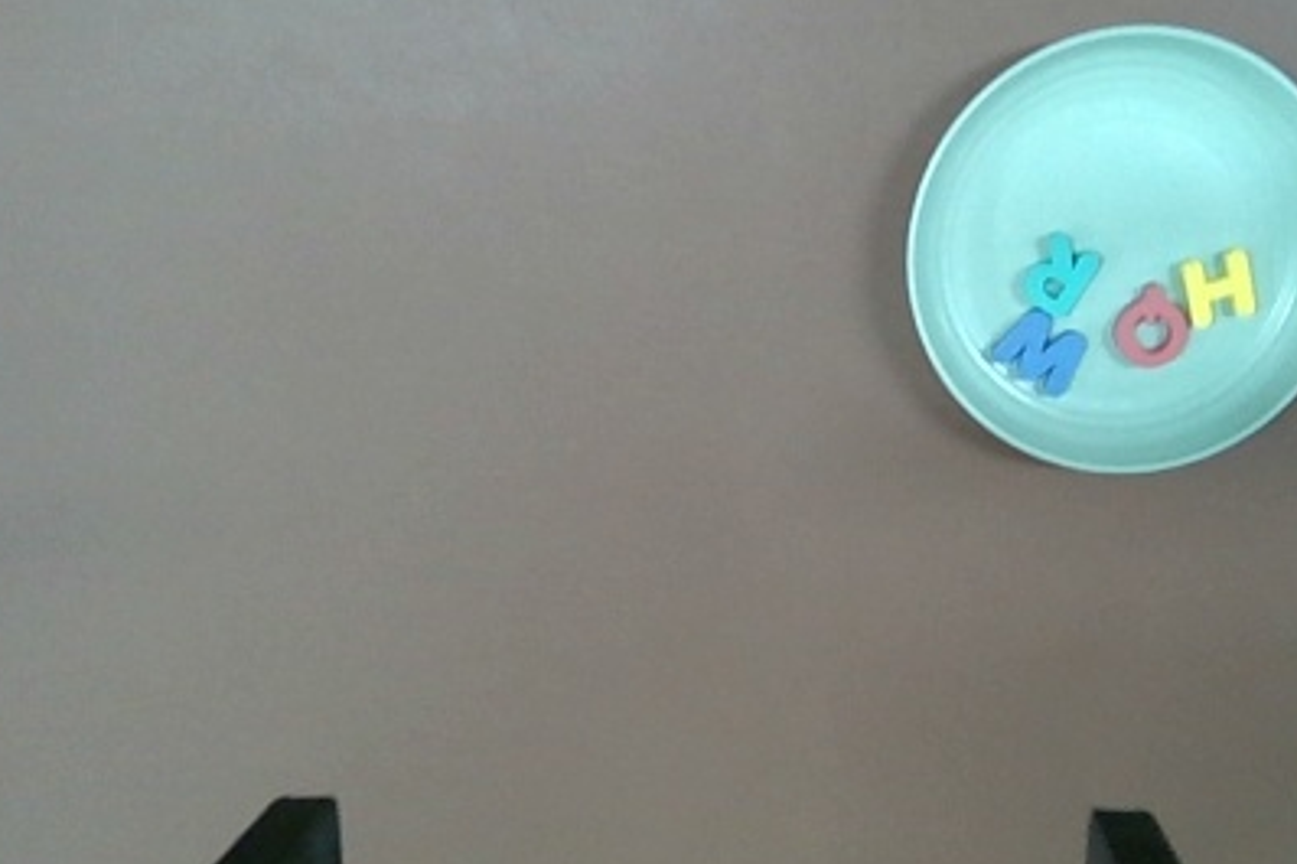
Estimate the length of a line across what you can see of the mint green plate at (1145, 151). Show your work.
Actual size ≈ 19.9 cm
Edge pixels: (1132, 27), (1132, 471)
Size in pixels = 471 - 27 = 444 px
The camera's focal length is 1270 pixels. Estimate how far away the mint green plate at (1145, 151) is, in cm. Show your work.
Depth = focal length * actual size / size in pixels = 1270 * 19.9 / 444 = 56.9 cm
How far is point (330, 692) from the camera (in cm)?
66.0
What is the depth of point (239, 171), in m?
0.59
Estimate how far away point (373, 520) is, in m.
0.64
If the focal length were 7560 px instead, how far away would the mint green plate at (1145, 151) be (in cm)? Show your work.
Depth = focal length * actual size / size in pixels = 7560 * 19.9 / 444 = 338.8 cm
